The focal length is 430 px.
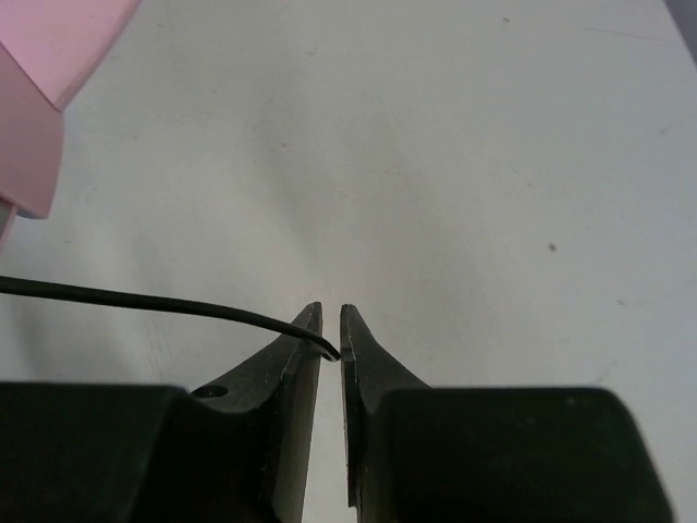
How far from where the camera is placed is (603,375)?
342mm

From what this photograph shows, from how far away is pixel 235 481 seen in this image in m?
0.05

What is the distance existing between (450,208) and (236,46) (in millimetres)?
213

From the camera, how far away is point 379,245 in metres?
0.33

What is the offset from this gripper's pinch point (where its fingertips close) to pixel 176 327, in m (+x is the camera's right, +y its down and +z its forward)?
(-0.114, 0.025, 0.148)

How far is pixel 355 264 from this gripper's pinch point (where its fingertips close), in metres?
0.18

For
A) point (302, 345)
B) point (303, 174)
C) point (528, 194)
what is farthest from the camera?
point (528, 194)

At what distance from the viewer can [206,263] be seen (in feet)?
1.01

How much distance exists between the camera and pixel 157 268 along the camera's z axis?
0.989 ft

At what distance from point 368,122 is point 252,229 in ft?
0.42

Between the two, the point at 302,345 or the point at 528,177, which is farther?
the point at 528,177

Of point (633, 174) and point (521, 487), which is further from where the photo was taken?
point (633, 174)

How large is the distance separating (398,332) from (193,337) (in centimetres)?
14.8

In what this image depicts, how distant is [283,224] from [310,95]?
0.357ft

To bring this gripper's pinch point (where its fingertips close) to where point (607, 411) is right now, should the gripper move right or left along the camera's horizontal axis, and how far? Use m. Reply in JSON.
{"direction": "right", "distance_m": 0.027}

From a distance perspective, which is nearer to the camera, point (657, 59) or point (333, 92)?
point (333, 92)

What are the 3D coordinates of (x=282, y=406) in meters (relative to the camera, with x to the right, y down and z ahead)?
(-0.011, 0.023, 0.071)

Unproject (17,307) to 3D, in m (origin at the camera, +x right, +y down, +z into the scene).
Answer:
(-0.223, 0.027, 0.284)

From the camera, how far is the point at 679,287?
0.36 metres

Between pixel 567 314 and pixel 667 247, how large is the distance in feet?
0.38

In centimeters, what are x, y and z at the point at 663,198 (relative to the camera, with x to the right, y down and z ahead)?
(28.1, -6.2, 37.5)

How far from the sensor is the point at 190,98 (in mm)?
324

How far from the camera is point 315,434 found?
30.1 centimetres

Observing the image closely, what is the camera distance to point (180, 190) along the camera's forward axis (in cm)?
31.2

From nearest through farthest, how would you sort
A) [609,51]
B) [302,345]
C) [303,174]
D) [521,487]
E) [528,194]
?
[521,487]
[302,345]
[303,174]
[528,194]
[609,51]

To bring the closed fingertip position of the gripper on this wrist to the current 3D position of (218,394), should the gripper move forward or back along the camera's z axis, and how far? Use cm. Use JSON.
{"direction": "back", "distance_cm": 7.7}

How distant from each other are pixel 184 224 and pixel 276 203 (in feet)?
0.22
